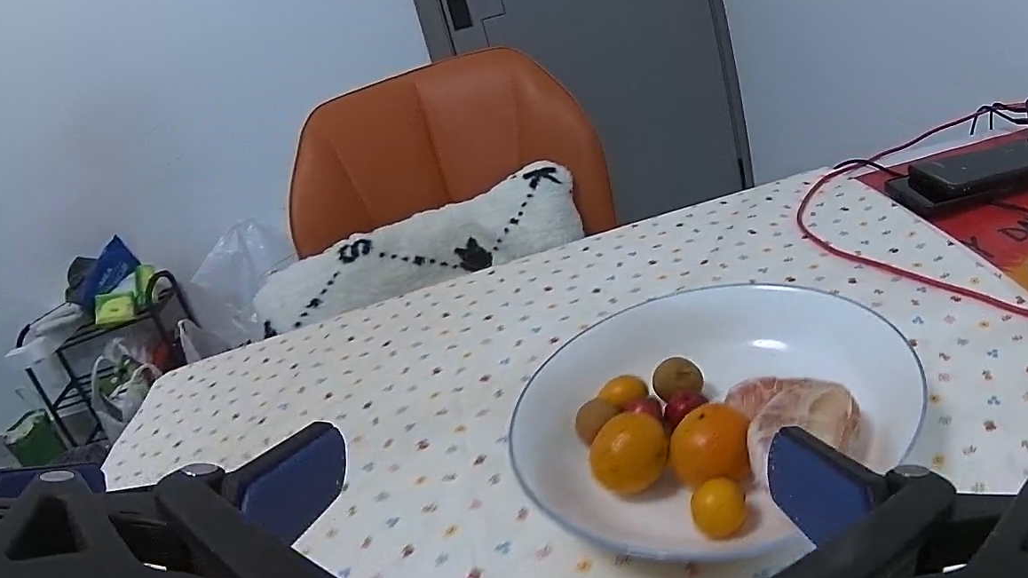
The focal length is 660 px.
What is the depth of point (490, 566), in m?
0.298
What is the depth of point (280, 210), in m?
1.914
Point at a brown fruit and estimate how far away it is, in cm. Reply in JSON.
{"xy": [675, 376], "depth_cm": 35.6}
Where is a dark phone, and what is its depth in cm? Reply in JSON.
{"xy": [1015, 163], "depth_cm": 49.1}
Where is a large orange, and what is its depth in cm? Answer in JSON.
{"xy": [709, 439], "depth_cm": 28.8}
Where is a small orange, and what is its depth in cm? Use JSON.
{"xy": [630, 447], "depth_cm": 30.2}
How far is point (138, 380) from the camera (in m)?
1.563
